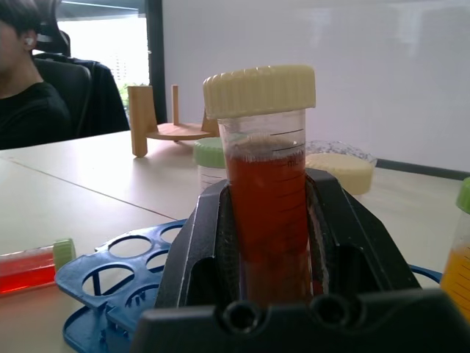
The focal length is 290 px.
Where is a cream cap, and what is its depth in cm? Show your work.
Position in the image: (266, 90)
Edge pixels: (204, 97), (314, 84)
Size in pixels = sqrt((314 - 204)^2 + (97 - 84)^2) = 111 px
Actual size ≈ 3.0 cm
Distance from the camera = focal length * actual size / size in pixels = 290 * 3.0 / 111 = 7.8 cm
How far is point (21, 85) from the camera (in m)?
0.876
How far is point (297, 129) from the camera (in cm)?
7.9
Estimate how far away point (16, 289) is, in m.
0.194
